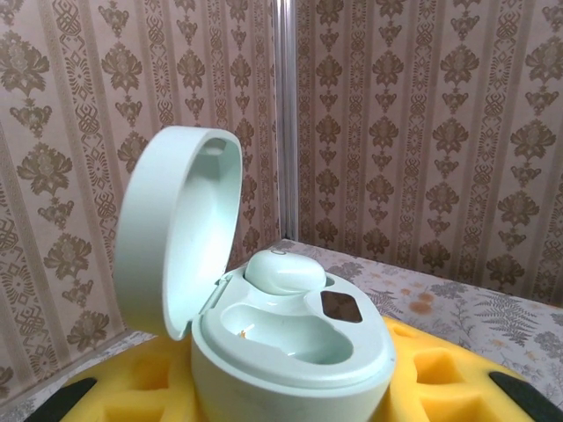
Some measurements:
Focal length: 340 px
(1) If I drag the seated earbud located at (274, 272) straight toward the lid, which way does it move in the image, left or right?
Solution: left
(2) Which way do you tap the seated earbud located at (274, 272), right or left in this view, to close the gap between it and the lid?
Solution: left
